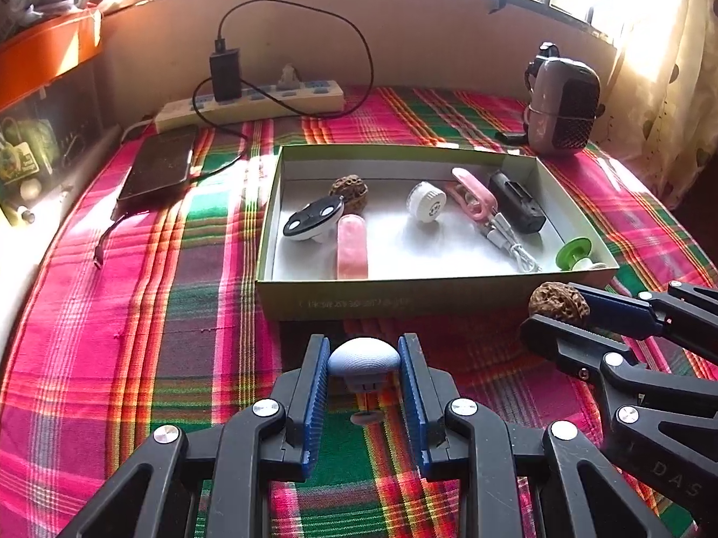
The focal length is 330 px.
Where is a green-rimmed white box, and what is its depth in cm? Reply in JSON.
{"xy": [441, 266], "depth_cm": 22.4}
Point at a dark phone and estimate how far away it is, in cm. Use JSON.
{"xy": [160, 174], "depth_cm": 26.9}
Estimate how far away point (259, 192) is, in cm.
27.0
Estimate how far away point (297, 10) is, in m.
0.392
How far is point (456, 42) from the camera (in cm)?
47.0
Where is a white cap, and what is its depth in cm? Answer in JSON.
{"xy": [426, 201], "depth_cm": 23.5}
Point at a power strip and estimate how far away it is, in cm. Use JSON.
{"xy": [315, 96], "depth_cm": 38.8}
